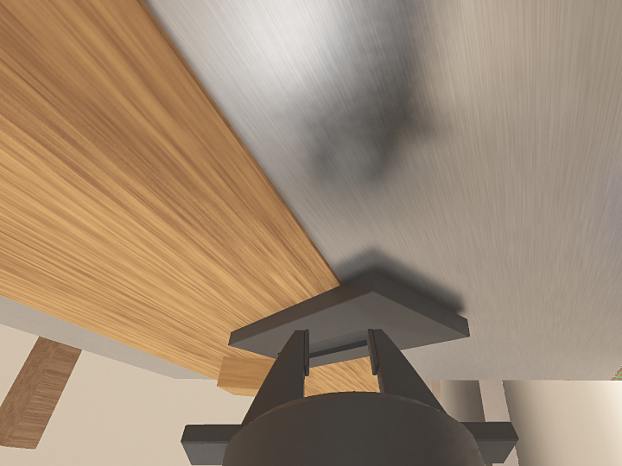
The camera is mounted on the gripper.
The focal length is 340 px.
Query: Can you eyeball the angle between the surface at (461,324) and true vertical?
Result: 0°
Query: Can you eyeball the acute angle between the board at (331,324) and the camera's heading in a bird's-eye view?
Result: 34°
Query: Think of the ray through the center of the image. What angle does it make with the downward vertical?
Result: 56°
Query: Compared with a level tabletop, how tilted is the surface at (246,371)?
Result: 90°
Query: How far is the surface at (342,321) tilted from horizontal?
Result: 0°
